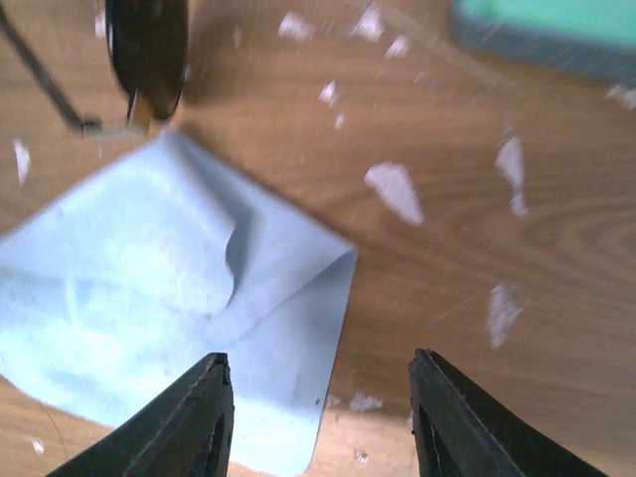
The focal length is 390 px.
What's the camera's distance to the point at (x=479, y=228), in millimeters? 115 millimeters
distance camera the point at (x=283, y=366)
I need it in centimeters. 12 centimeters
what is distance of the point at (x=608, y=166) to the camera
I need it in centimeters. 11 centimeters
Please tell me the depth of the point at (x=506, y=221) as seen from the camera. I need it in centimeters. 11 centimeters
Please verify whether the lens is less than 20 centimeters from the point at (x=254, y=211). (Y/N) Y
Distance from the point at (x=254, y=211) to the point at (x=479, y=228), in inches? 3 inches
